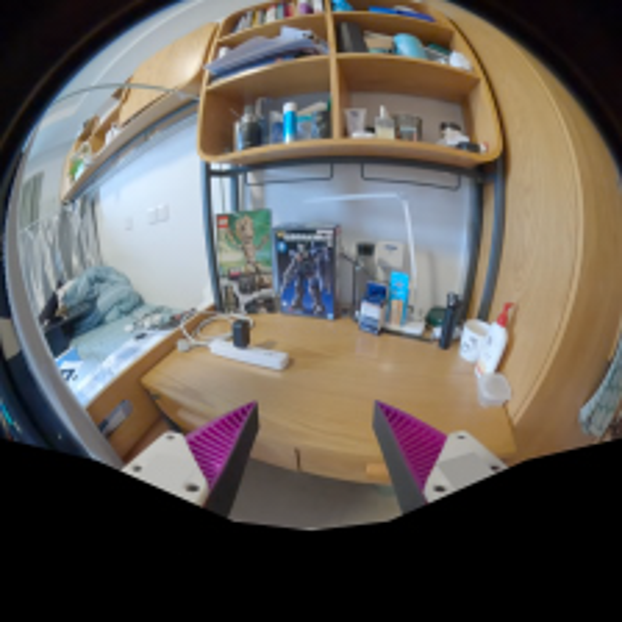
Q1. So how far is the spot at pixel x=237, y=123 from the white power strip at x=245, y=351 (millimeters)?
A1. 691

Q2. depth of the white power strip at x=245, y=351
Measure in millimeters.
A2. 605

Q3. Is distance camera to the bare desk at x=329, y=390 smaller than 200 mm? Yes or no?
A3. no

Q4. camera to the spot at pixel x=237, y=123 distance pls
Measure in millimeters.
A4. 557

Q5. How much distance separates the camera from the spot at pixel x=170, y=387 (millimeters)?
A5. 503

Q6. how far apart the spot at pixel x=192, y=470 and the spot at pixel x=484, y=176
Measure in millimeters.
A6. 825

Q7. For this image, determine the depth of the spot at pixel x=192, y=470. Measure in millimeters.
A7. 70

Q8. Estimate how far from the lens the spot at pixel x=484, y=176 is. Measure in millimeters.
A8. 482

